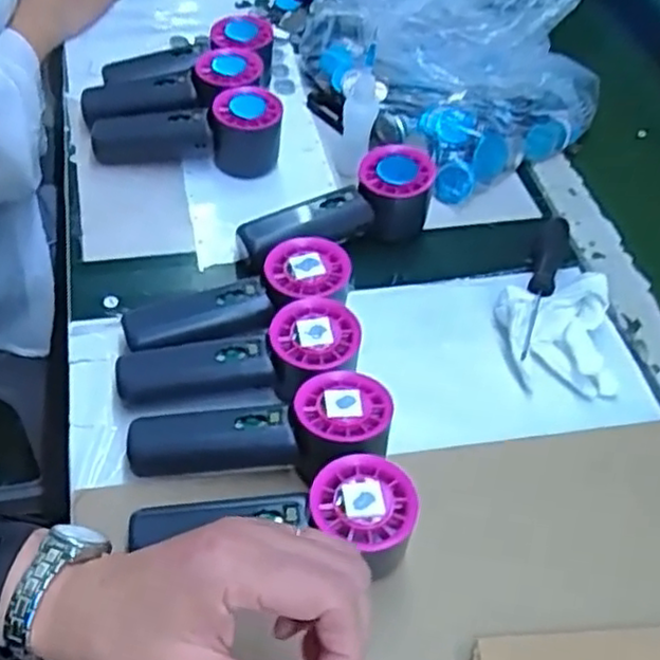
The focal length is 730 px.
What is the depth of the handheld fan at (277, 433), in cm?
44.5
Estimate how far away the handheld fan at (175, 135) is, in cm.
61.3
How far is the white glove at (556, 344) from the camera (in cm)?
51.5
